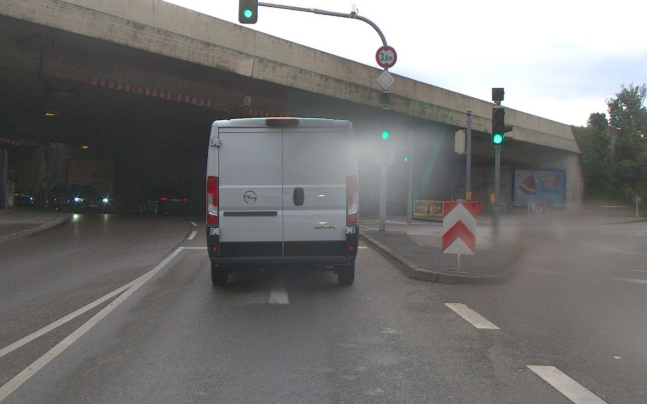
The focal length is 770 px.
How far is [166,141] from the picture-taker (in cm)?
4930

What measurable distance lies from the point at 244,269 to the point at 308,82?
74.3 ft

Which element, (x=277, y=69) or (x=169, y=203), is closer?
(x=277, y=69)

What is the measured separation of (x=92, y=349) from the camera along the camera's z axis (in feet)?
21.9

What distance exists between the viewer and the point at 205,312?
28.9 ft

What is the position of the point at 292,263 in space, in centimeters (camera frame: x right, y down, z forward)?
(-39, 74, 979)

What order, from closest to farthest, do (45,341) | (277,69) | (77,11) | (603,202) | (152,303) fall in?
(45,341), (152,303), (77,11), (277,69), (603,202)

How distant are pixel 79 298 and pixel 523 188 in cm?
5059

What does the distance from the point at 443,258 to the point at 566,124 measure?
152 feet

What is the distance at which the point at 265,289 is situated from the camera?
1034 cm

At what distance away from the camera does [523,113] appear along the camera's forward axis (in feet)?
162

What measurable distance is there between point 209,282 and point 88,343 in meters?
2.84

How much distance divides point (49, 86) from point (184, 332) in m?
22.4

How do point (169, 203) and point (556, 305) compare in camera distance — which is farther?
point (169, 203)

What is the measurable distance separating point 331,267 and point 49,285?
3.86 m

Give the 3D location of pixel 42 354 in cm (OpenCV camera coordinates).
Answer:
(-238, 123, 655)

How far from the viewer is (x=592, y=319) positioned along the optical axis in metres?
8.69

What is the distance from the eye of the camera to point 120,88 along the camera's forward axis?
27.7 metres

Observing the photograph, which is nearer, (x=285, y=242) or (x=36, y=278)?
(x=285, y=242)

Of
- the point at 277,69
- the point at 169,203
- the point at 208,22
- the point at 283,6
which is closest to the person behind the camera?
the point at 283,6

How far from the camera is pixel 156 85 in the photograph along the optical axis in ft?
95.0

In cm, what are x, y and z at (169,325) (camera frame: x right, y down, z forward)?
(-156, 119, 783)

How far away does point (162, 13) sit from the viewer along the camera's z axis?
2581cm
